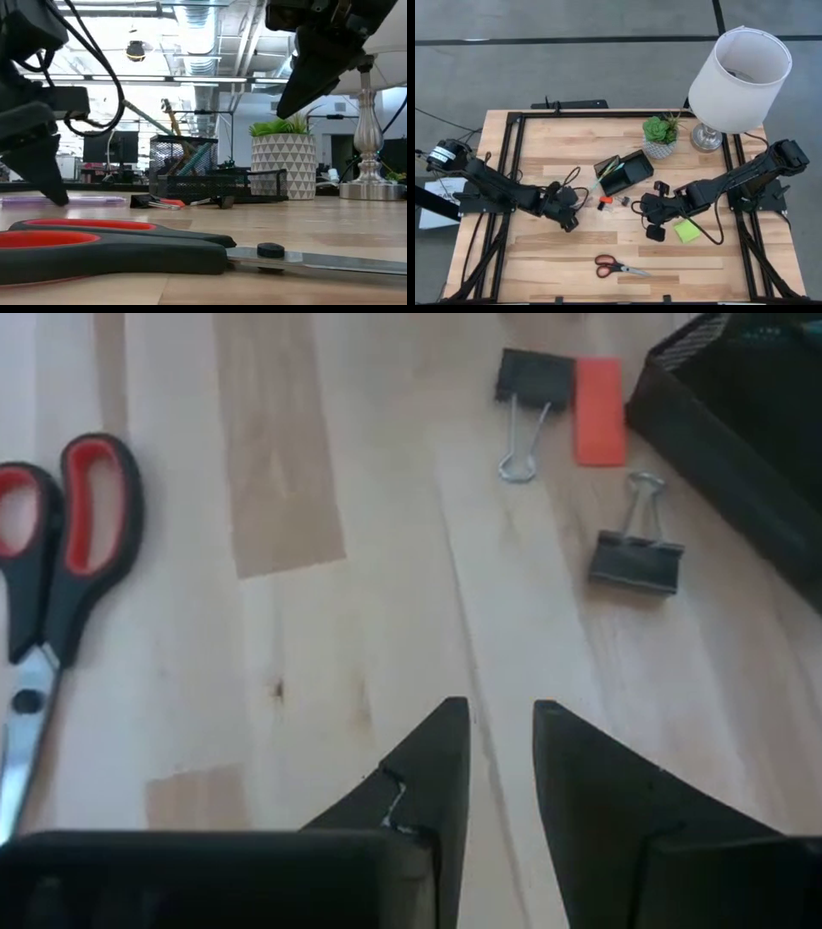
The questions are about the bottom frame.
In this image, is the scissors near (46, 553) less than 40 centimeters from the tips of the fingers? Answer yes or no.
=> Yes.
